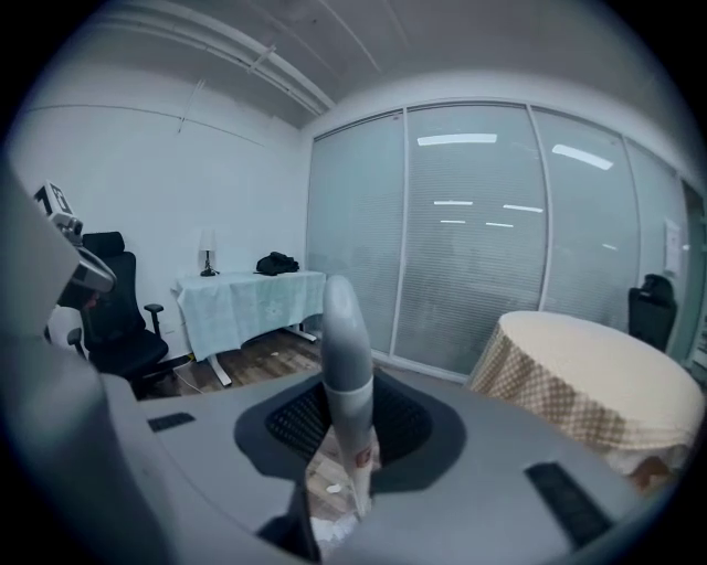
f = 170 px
The broom handle at (340, 332) and the spot at pixel (446, 330): how much farther off is the second one, in feet? Leave out the unit.
Answer: 3.6
between the spot at pixel (470, 235) and the spot at pixel (380, 202) which is further from camera
Answer: spot at pixel (380, 202)
how far between the spot at pixel (446, 330) and the broom handle at (340, 332)
Measure in feet. Leave out the unit.
Answer: 4.4
Please identify which of the spot at pixel (306, 212) and the spot at pixel (419, 353) is nearest the camera.
Answer: spot at pixel (419, 353)
Now find how far the spot at pixel (377, 315) is from the spot at pixel (380, 202). Measure in feet. Leave out the unit.
Answer: 3.2
depth of the spot at pixel (377, 315)
Measure in feet. Leave out the unit.
Answer: 4.8
Tell me the distance from the viewpoint to the spot at pixel (291, 297). Measure in feet. Leave out the unit.
Answer: 4.4
How far are the spot at pixel (419, 353) and the spot at pixel (306, 212) from each other, in feet? Leave out the unit.
Answer: 5.9
